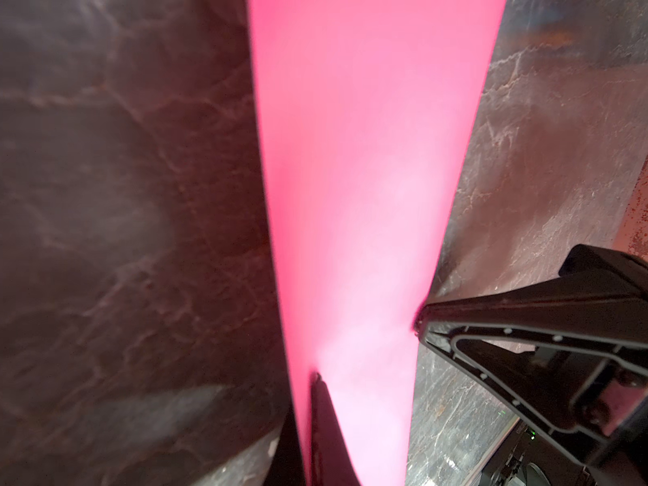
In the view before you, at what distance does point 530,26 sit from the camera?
12.5 cm

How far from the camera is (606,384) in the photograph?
4.40 inches

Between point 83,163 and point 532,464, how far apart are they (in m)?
0.513

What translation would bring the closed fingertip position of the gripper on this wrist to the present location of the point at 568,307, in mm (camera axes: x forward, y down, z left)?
(14, -27, -98)

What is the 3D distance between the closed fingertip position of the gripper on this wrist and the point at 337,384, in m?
0.012

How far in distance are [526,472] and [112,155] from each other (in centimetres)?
51.6

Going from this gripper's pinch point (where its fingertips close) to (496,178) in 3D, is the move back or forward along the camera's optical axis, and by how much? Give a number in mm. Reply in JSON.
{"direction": "forward", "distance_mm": 50}

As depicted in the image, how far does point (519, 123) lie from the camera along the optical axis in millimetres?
145

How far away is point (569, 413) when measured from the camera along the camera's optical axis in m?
0.115

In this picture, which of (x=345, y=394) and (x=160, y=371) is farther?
(x=345, y=394)

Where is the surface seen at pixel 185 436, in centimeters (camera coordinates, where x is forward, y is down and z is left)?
(7.2, 4.9, 3.8)

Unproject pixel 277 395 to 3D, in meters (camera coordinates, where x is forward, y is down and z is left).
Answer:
(0.090, 0.047, 0.016)

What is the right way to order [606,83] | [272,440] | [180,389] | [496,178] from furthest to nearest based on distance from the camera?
[606,83], [496,178], [272,440], [180,389]

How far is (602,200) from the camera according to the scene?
33.4 cm

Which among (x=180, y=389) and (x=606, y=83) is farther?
(x=606, y=83)

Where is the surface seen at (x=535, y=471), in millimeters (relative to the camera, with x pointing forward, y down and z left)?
(355, 267, -262)

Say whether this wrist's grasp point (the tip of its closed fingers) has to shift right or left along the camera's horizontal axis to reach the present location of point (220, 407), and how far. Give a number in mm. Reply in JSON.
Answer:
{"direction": "left", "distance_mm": 25}

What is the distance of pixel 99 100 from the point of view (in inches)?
1.74

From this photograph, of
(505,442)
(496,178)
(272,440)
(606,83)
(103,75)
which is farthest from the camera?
(505,442)

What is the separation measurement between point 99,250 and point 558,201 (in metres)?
0.291

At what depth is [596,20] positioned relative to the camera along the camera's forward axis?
0.559 ft

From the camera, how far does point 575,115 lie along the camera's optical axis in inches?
7.67

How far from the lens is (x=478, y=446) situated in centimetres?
29.5

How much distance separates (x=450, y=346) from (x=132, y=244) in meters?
0.128

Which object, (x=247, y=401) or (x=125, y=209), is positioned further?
(x=247, y=401)

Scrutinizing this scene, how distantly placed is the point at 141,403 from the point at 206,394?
0.051ft

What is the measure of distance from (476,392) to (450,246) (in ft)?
0.535
